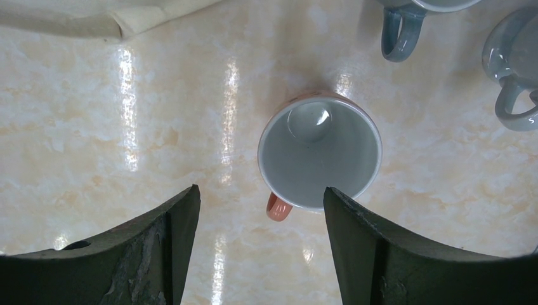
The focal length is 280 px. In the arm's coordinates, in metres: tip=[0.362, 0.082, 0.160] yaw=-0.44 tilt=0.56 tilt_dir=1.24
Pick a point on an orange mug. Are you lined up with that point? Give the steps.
Orange mug: at (320, 159)
Going straight down, the gripper lands at: (266, 166)
Gap right in the image: about 0.045 m
Gap up in the image: about -0.015 m (as if seen from straight overhead; perspective puts the point's pixel above the landing spot)
Image right, in the arm's axes = (cos(yaw), sin(yaw)) = (cos(-0.44), sin(-0.44)) = (0.905, -0.426)
Image up, in the arm's axes = (-sin(yaw), cos(yaw)) = (0.426, 0.905)
Move = gap right * image right + gap up * image up = 0.045 * (0.905, -0.426) + (-0.015) * (0.426, 0.905) = (0.034, -0.033) m
Target = tip + move = (0.362, 0.082) + (0.034, -0.033) = (0.396, 0.049) m
Length of the move = sqrt(0.034^2 + (-0.033)^2) = 0.047 m
Lined up (within 0.02 m)? 0.047 >= 0.02, so no
